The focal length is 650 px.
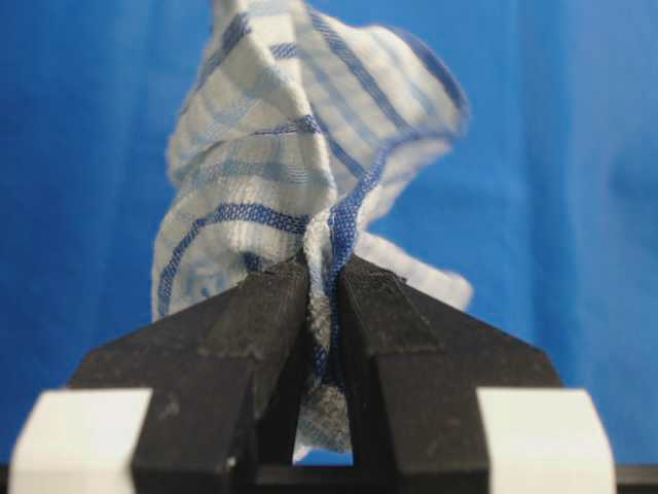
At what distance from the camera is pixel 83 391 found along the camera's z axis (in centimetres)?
9.1

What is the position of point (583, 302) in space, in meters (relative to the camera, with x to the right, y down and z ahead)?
(0.165, 0.037, 0.405)

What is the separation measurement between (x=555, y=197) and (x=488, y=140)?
0.190ft

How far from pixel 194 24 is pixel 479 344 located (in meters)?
0.430

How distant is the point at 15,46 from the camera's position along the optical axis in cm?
47.2

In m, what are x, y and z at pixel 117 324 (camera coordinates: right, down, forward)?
(-0.033, 0.013, 0.107)

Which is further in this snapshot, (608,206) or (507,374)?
(608,206)

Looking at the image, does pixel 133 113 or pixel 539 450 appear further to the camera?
pixel 133 113

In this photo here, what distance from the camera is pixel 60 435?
0.090m

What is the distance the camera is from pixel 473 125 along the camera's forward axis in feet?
1.465

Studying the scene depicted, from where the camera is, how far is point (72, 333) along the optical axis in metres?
0.103

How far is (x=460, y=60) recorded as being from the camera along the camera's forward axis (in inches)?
18.21

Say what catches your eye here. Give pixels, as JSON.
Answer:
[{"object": "towel", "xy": [288, 154]}]

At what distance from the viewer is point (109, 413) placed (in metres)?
0.088

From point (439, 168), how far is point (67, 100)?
0.262 meters

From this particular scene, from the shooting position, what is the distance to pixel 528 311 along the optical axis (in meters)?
0.111

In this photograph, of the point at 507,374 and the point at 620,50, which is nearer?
the point at 507,374

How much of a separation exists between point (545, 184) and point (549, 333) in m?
0.353
